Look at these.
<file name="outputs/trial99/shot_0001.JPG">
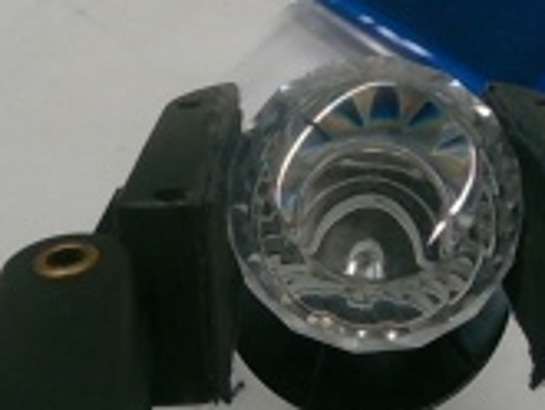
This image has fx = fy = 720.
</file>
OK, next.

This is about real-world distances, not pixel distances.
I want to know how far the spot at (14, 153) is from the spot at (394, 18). 4.8 inches
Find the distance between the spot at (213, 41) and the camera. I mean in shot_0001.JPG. 9.3 inches
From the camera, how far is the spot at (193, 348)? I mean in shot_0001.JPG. 3.4 inches
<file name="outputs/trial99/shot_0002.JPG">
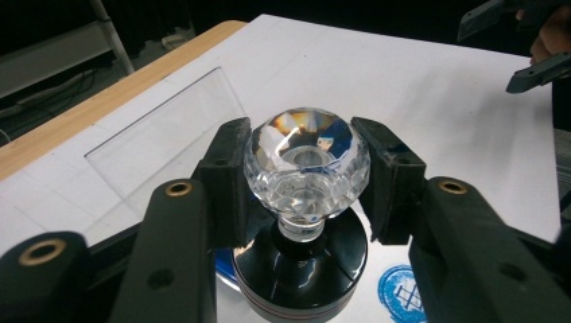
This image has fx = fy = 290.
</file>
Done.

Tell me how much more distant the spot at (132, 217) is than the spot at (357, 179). 7.1 inches
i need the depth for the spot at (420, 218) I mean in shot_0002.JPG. 3.1 inches
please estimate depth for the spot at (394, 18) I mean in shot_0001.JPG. 8.5 inches
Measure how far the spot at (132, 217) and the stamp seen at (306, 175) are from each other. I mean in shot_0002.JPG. 9.4 inches
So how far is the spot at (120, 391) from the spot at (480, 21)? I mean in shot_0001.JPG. 7.3 inches
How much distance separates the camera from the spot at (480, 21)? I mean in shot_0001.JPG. 8.4 inches
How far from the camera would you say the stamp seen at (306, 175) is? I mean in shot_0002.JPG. 3.4 inches
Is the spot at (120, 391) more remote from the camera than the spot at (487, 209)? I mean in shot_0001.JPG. Nope
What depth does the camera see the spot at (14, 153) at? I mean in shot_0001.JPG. 8.8 inches
